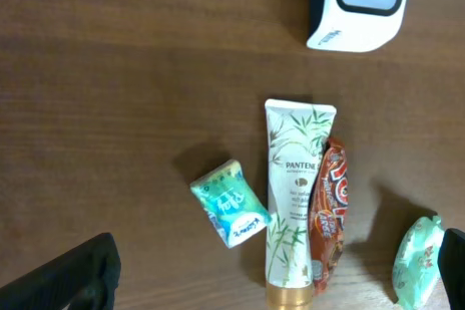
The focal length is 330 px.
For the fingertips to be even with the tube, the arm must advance 24 cm.
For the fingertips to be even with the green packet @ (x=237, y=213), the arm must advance 17 cm.
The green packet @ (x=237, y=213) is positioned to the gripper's left.
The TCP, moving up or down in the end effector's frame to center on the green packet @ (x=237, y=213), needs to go 13 cm down.
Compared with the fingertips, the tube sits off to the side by 2 cm to the right.
